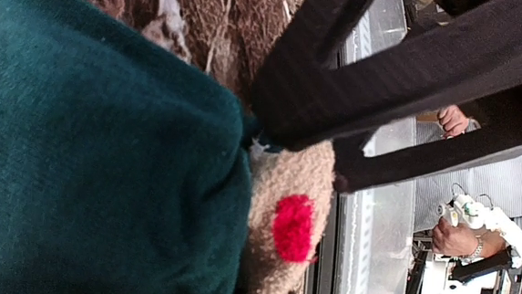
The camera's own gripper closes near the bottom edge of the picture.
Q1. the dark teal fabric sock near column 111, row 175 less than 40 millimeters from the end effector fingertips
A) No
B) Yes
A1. A

